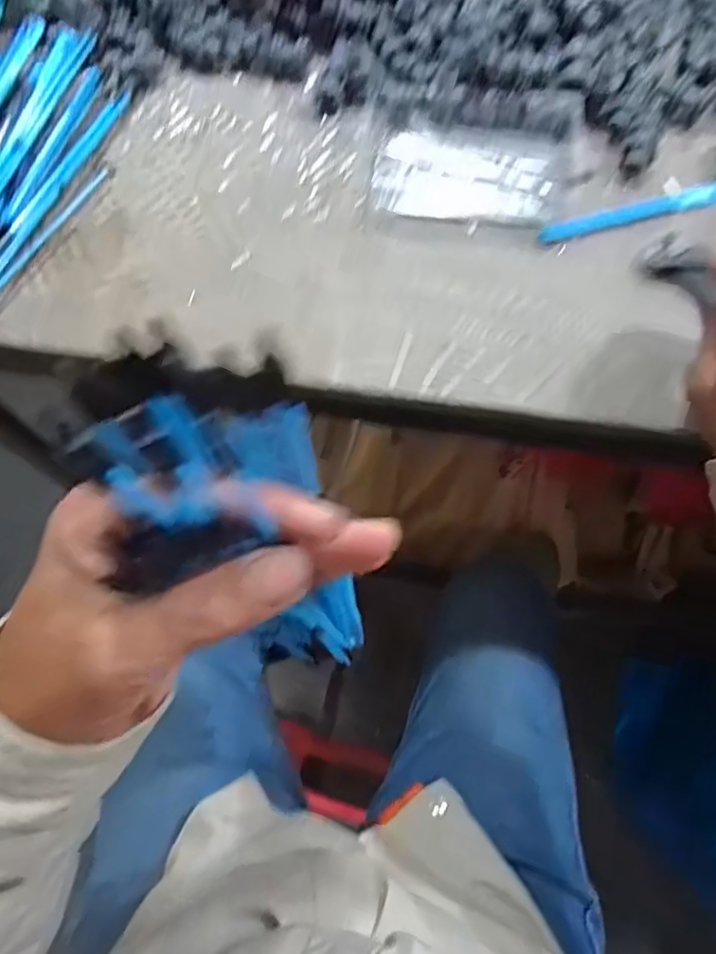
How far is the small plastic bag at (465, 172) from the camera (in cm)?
43.4
